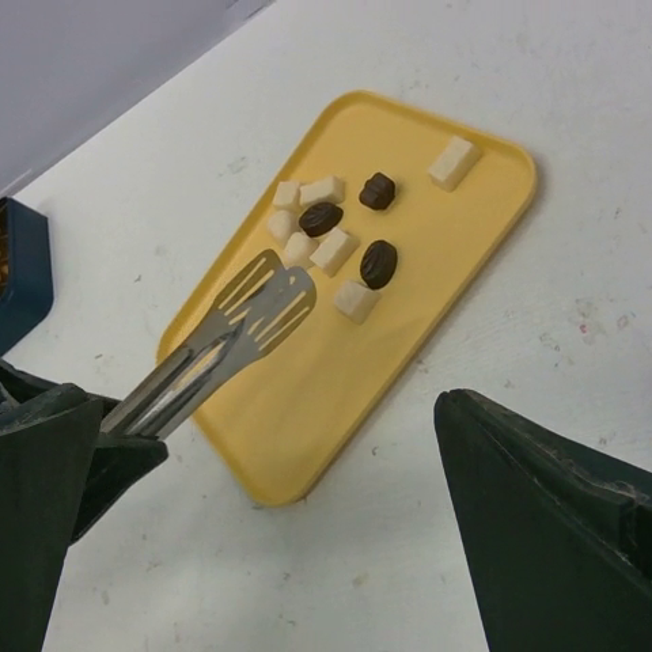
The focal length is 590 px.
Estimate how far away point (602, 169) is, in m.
0.364
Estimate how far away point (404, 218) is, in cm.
44.0
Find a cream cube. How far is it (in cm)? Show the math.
Location: (458, 159)
Edges: (436, 185), (469, 143)
Apparent span = sqrt((469 - 436)**2 + (185 - 143)**2) = 53 px
Physical span ~ 3.6 cm
Distance from the camera = focal length * physical span / apparent span = 590 * 3.6 / 53 = 40.1 cm
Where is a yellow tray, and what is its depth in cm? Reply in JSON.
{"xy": [281, 417], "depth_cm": 44.6}
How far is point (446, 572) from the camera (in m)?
0.338
